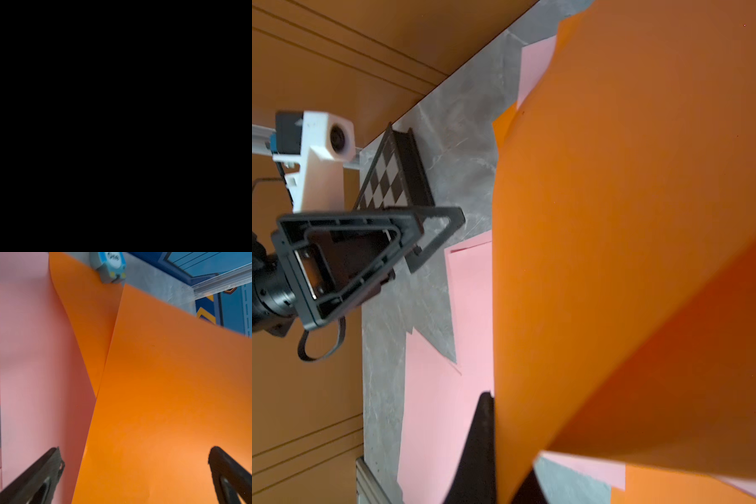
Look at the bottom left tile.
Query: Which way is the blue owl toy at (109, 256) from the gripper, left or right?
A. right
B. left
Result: B
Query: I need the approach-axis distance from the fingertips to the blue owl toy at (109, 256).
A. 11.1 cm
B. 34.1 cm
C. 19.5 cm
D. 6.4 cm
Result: C
